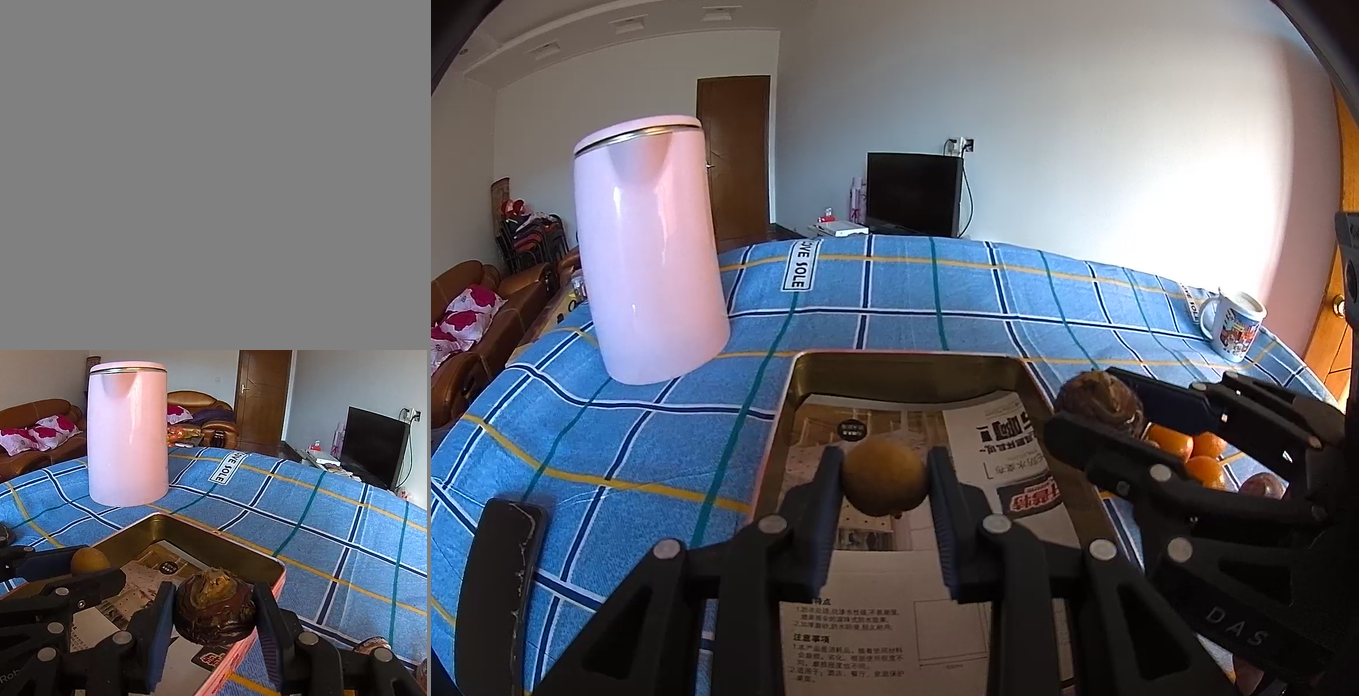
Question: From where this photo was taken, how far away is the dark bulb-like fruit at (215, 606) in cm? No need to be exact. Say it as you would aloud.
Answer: Ten centimetres.

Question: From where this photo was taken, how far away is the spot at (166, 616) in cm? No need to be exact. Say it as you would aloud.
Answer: Nine centimetres.

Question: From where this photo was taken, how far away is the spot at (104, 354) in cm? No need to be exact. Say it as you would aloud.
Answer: Three hundred thirty-eight centimetres.

